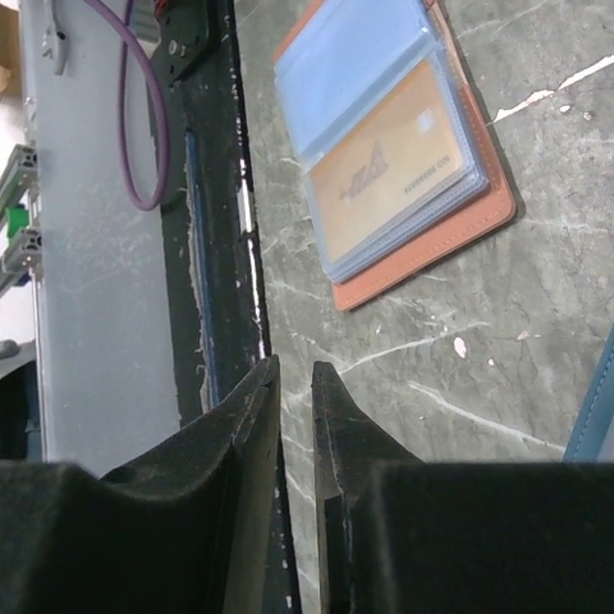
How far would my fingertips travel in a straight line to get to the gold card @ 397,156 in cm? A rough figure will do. 13 centimetres
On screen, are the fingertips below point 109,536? no
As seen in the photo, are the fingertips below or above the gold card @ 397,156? below
